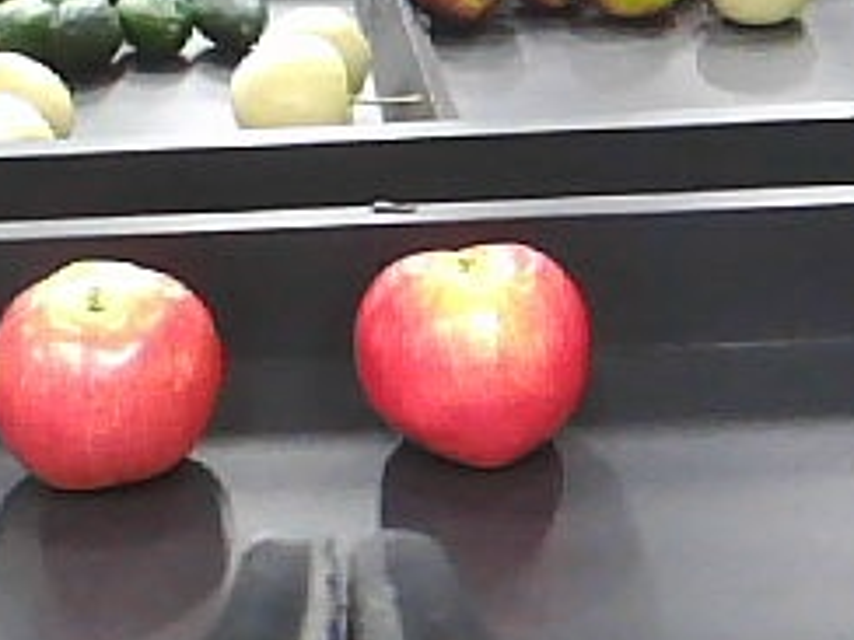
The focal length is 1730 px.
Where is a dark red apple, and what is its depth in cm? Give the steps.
Pixel: (474, 340)
Edge pixels: (355, 354), (589, 354)
Size in the image = 589 - 355 = 234 px
Physical size ~ 9.7 cm
Distance from the camera = focal length * physical size / size in the image = 1730 * 9.7 / 234 = 71.7 cm
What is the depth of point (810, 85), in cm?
118.6
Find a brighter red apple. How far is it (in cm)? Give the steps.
Pixel: (103, 372)
Edge pixels: (103, 260), (103, 487)
Size in the image = 487 - 260 = 227 px
Physical size ~ 9.6 cm
Distance from the camera = focal length * physical size / size in the image = 1730 * 9.6 / 227 = 73.2 cm
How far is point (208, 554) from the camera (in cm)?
67.8
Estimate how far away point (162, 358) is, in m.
0.698
